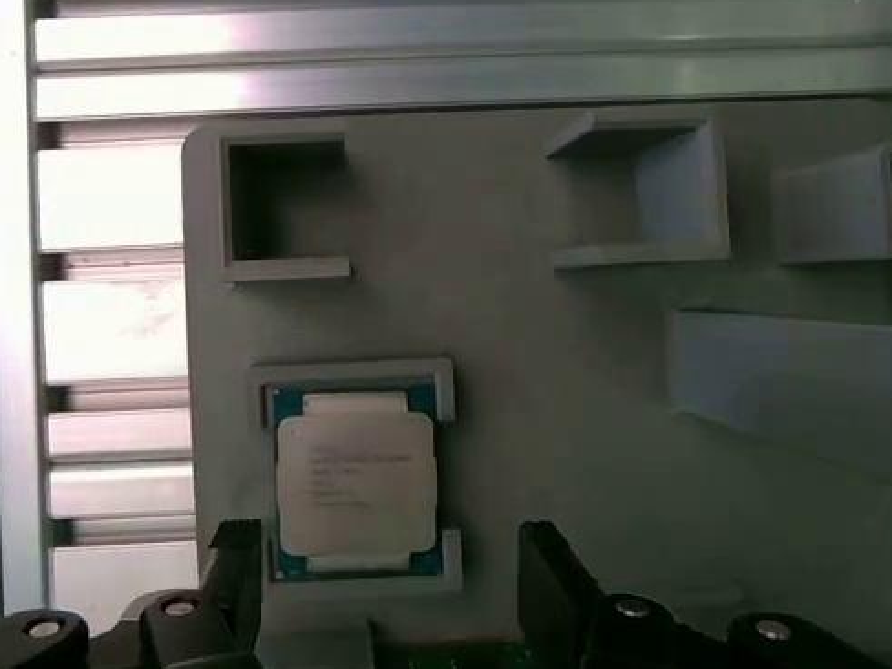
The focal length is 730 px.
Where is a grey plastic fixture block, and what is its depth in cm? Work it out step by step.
Position in the image: (671, 152)
Endpoints: (633, 108), (642, 261)
Apparent size = sqrt((642 - 633)^2 + (261 - 108)^2) = 153 px
True size: about 3.8 cm
Distance = focal length * true size / apparent size = 730 * 3.8 / 153 = 18.1 cm
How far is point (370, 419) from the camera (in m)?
0.198
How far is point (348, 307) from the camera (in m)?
0.213
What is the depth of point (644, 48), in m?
0.224
